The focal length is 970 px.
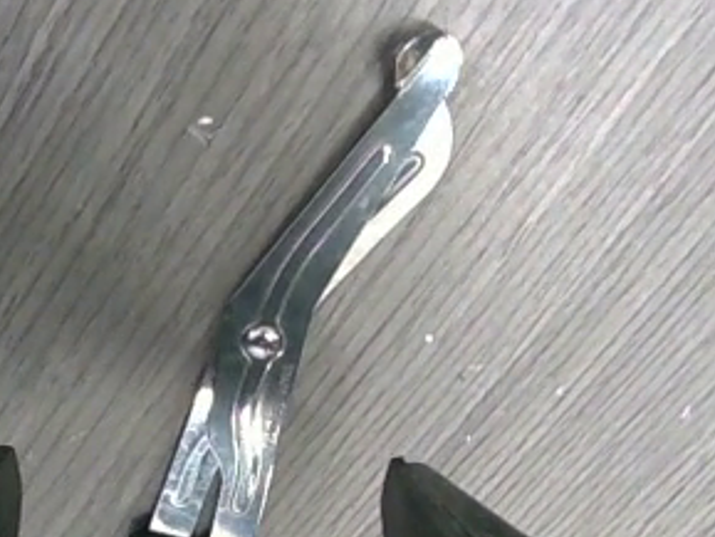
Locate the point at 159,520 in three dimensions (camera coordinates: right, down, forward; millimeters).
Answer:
(-37, 47, 174)

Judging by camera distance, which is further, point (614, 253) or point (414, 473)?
point (614, 253)

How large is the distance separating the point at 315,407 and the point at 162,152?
0.05 meters

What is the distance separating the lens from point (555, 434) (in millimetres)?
179

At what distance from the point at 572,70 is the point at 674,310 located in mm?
45

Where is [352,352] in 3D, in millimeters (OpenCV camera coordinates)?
(-1, 15, 169)

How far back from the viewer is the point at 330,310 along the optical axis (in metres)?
0.17

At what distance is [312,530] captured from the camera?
0.18 m

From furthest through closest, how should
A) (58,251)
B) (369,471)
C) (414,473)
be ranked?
1. (369,471)
2. (58,251)
3. (414,473)

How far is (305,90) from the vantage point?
15.4 centimetres

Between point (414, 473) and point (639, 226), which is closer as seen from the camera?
point (414, 473)

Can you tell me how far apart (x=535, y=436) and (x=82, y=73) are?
100 mm

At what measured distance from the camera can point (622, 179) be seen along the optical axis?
0.17 metres

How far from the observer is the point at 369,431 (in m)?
0.17

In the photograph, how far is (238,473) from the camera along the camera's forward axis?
173 millimetres

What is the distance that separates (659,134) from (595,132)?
0.40 inches

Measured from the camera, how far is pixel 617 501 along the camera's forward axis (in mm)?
185

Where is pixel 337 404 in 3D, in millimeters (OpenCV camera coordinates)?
(-4, 24, 172)

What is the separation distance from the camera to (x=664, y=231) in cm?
16.9

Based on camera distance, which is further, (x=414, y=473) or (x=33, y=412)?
(x=33, y=412)

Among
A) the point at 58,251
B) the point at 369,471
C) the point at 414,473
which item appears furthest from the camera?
the point at 369,471

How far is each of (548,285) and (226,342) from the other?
0.180 ft

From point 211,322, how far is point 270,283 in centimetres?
1.2
